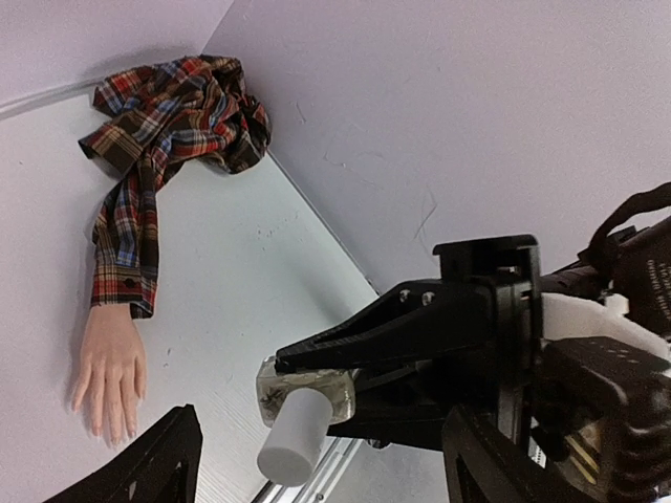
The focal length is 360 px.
estimated depth of pixel (479, 219): 0.62 meters
estimated depth of pixel (42, 110): 0.44 meters
estimated depth of pixel (63, 79): 0.48 meters
estimated depth of pixel (206, 368): 0.46 meters
estimated depth of pixel (466, 457): 0.08 meters
estimated depth of pixel (391, 136): 0.63 meters
